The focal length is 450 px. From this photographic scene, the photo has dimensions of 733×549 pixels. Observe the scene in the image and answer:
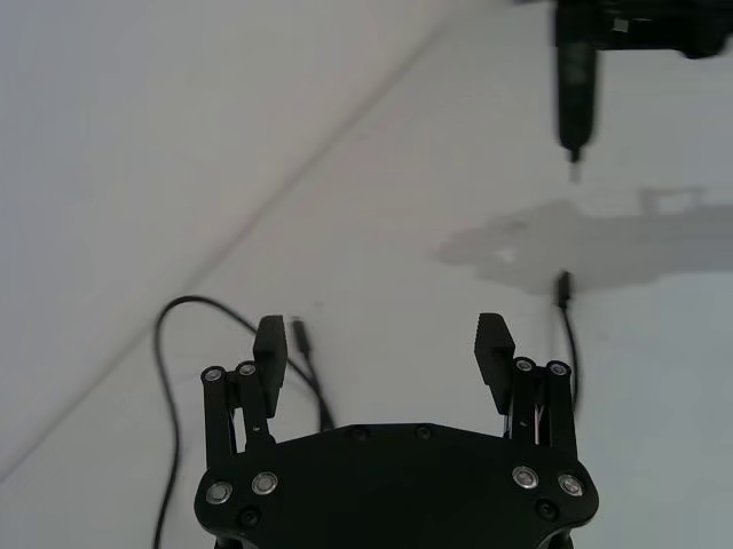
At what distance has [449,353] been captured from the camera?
0.37m

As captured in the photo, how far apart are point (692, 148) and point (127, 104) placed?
1.795 ft

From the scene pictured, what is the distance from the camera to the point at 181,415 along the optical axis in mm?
433

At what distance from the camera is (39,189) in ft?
1.28

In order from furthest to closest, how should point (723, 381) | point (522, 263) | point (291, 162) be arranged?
point (291, 162)
point (522, 263)
point (723, 381)

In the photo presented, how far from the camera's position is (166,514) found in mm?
360

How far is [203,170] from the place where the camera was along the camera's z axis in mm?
517

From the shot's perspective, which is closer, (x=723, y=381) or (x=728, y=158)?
(x=723, y=381)

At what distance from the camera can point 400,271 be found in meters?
0.44

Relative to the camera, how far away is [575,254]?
1.287 feet

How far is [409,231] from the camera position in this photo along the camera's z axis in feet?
1.57

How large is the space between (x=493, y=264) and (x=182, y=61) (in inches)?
15.13

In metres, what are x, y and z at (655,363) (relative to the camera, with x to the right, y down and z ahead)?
(0.202, 0.060, 0.311)

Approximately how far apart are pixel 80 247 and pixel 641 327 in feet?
1.61

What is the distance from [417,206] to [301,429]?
26.8 cm

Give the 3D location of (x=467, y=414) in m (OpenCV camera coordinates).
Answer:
(0.075, 0.101, 0.330)

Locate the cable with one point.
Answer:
(316, 389)

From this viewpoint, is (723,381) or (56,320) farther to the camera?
(56,320)
